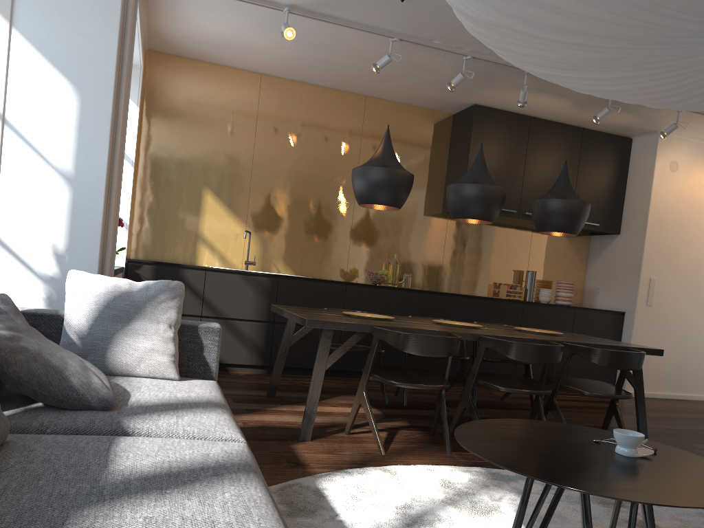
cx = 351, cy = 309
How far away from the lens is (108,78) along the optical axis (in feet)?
9.40

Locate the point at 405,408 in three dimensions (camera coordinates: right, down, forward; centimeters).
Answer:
(41, 74, 458)

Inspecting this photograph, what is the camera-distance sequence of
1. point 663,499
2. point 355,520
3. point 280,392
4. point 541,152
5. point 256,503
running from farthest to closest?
point 541,152, point 280,392, point 355,520, point 663,499, point 256,503

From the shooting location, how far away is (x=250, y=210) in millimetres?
5927

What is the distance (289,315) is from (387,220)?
114 inches

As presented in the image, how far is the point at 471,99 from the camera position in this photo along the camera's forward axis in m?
5.93

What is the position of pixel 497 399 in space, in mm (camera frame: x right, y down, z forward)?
(1286, 797, 5377)

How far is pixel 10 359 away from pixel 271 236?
438cm

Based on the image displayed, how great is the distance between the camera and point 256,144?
589cm

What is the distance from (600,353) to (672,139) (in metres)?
3.86

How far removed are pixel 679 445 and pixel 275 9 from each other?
4216mm

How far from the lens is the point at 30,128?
2.78m

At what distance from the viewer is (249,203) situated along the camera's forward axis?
592 cm

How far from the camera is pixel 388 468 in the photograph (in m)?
3.01

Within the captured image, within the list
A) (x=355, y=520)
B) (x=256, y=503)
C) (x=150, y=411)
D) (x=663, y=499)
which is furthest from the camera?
(x=355, y=520)

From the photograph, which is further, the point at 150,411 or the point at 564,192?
the point at 564,192

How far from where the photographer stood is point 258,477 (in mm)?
1532

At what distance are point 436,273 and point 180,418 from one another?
16.2 ft

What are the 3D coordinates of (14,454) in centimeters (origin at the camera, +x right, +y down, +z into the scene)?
(-78, 33, 140)

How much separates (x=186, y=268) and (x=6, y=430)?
379cm

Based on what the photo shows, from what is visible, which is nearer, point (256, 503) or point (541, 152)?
point (256, 503)

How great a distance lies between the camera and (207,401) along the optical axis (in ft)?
7.25
